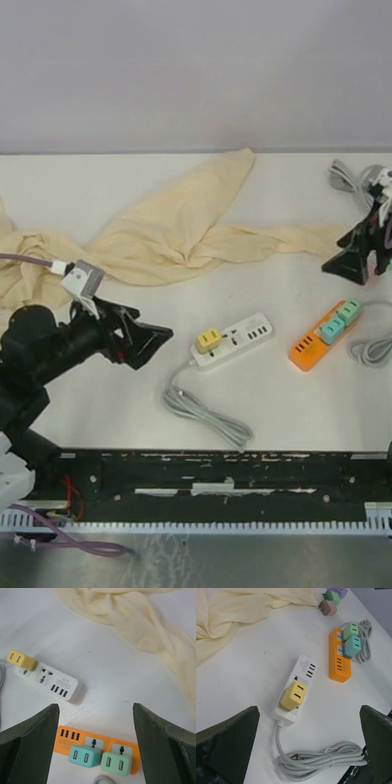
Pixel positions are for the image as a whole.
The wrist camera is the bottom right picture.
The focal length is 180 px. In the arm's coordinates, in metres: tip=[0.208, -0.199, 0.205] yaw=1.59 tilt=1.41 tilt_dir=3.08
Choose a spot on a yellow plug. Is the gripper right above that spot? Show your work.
Yellow plug: pixel (294, 695)
Where the gripper would land: (262, 748)
Gap right in the picture ≈ 0.027 m
Gap up in the picture ≈ 0.072 m
Picture right, in the arm's axes = (cos(yaw), sin(yaw)) = (cos(1.59), sin(1.59)) = (-0.019, 1.000)
Picture up, in the arm's axes = (-sin(yaw), cos(yaw)) = (-1.000, -0.019)
Move = gap right × picture right + gap up × picture up = 0.027 × (-0.019, 1.000) + 0.072 × (-1.000, -0.019) = (-0.073, 0.026) m
Target = tip + move = (0.208, -0.199) + (-0.073, 0.026) = (0.135, -0.173) m
Distance to move = √((-0.073)² + 0.026²) = 0.077 m
Lined up (within 0.02 m)? 0.077 ≥ 0.02, so no
